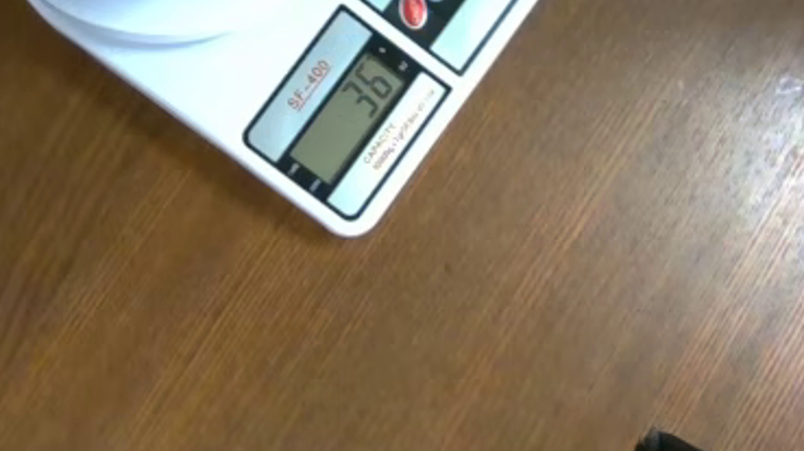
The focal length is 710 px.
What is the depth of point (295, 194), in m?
0.277
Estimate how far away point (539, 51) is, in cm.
30.2
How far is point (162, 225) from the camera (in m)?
0.295
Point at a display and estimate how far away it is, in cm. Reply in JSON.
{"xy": [371, 90], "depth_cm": 28.1}
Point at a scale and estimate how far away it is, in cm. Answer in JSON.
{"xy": [312, 49], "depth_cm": 28.0}
